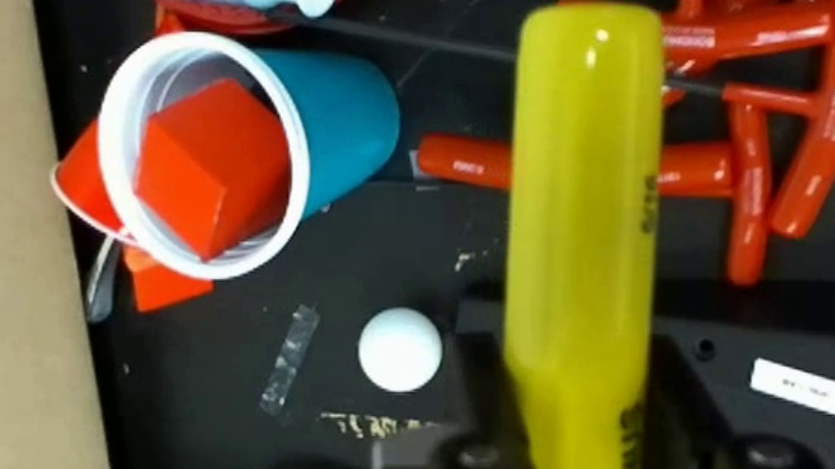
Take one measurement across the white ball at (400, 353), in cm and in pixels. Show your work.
Physical size: about 4.0 cm
Opposite edges: (400, 308), (400, 392)
Size in pixels = 392 - 308 = 84 px
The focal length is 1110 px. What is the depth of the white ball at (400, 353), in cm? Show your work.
Distance = focal length * physical size / size in pixels = 1110 * 4.0 / 84 = 52.9 cm
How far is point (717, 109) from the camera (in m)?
0.448
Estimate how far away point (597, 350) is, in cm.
14.6
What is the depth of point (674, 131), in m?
0.459
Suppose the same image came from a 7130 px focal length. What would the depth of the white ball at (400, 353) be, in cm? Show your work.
Distance = focal length * physical size / size in pixels = 7130 * 4.0 / 84 = 339.5 cm
